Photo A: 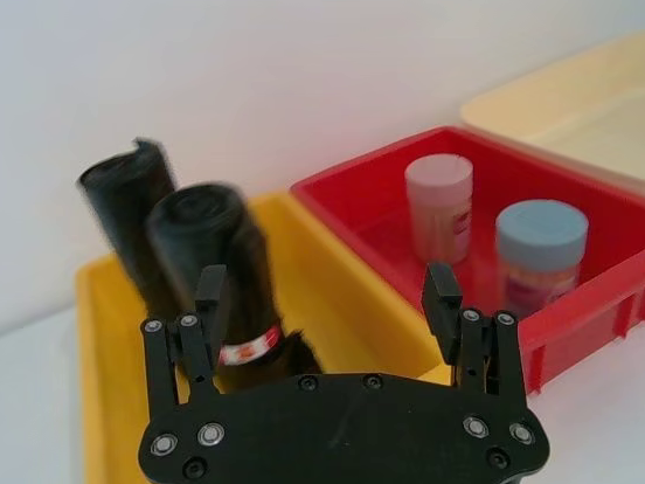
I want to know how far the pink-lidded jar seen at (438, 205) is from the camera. The z-distance from the camera to the pink-lidded jar seen at (438, 205) is 316 millimeters.
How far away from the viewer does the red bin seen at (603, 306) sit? The red bin seen at (603, 306) lies at roughly 228 millimeters from the camera.
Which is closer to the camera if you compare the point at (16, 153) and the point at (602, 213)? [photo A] From the camera's viewpoint, the closer of the point at (16, 153) and the point at (602, 213) is the point at (602, 213).
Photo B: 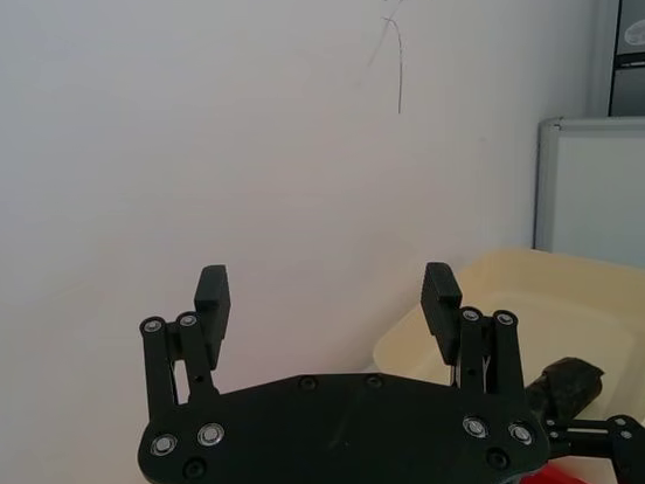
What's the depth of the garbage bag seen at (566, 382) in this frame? The depth of the garbage bag seen at (566, 382) is 470 millimeters.
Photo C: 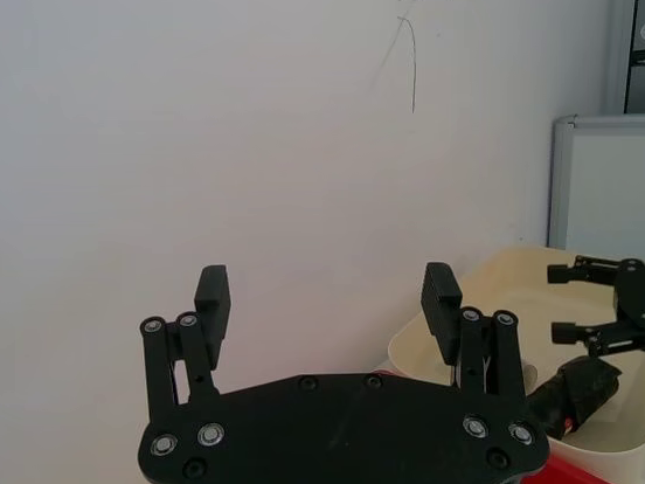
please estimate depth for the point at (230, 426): The point at (230, 426) has a depth from the camera of 118 millimeters.
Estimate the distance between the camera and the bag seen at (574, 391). The bag seen at (574, 391) appears at a camera distance of 442 millimeters.
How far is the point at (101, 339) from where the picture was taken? Relative to the camera, the point at (101, 339) sits at a depth of 348 millimeters.
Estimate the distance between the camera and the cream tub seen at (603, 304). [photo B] The camera's distance to the cream tub seen at (603, 304) comes out to 612 millimeters.
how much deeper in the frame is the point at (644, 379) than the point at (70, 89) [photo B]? The extra depth of the point at (644, 379) over the point at (70, 89) is 199 millimeters.
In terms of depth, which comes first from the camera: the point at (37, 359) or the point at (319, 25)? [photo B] Out of the point at (37, 359) and the point at (319, 25), closest to the camera is the point at (37, 359).
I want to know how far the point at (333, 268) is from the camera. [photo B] The point at (333, 268) sits 529 millimeters from the camera.
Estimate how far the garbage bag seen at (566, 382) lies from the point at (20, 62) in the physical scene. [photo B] Measured in 3D, the distance from the point at (20, 62) to the garbage bag seen at (566, 382) is 537 millimeters.
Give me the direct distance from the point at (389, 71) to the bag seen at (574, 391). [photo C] The bag seen at (574, 391) lies at a distance from the point at (389, 71) of about 377 millimeters.
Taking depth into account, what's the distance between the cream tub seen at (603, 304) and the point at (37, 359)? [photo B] As the crow flies, the cream tub seen at (603, 304) to the point at (37, 359) is 642 millimeters.
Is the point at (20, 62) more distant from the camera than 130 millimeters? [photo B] yes
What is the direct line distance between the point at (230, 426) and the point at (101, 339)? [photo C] Measured point to point, the point at (230, 426) and the point at (101, 339) are 272 millimeters apart.
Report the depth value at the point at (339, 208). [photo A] The estimated depth of the point at (339, 208) from the camera is 408 millimeters.
